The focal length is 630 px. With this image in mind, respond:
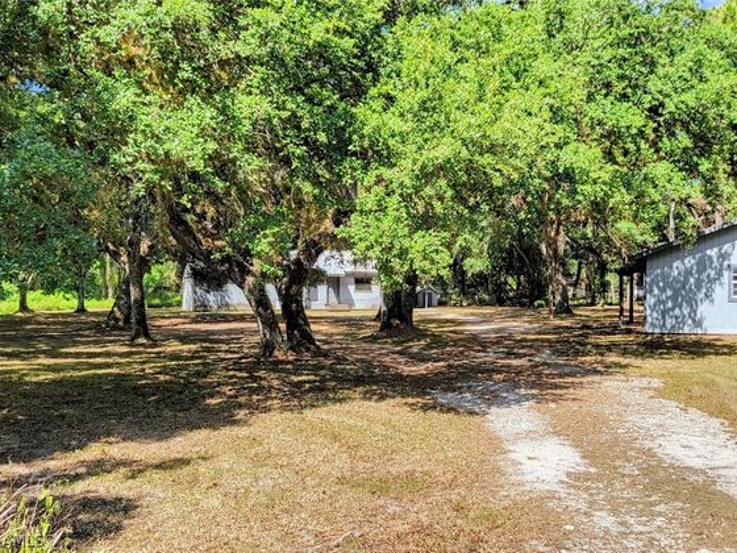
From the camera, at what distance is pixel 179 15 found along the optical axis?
11663 millimetres

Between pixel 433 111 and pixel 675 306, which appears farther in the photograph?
pixel 675 306

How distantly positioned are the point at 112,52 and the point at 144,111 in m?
3.36

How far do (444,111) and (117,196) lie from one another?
1254 centimetres

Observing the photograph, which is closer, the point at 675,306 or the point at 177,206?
the point at 177,206

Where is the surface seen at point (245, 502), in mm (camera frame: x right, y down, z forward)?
(-1316, 2417, 6729)

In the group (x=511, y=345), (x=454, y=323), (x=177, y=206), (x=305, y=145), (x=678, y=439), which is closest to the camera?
(x=678, y=439)

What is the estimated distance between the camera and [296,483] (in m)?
7.37

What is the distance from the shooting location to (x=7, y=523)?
18.6 ft

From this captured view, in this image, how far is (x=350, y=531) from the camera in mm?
5942

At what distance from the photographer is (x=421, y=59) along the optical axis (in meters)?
11.0

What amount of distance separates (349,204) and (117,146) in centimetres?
510

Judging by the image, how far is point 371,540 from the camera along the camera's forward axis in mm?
5727

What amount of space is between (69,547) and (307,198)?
8.59 meters

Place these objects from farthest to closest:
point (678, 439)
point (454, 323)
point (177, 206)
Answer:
point (454, 323), point (177, 206), point (678, 439)

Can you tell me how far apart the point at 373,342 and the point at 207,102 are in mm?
13510

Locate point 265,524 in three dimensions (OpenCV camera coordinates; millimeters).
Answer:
(-1003, 2412, 6105)

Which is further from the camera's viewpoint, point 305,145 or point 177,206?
point 177,206

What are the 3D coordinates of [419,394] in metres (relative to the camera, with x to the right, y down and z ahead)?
(1.09, 2.52, 13.37)

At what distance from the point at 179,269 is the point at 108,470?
5311 centimetres

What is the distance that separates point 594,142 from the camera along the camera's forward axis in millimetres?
17385

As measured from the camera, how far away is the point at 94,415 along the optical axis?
11.3 meters

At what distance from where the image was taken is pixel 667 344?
72.6ft
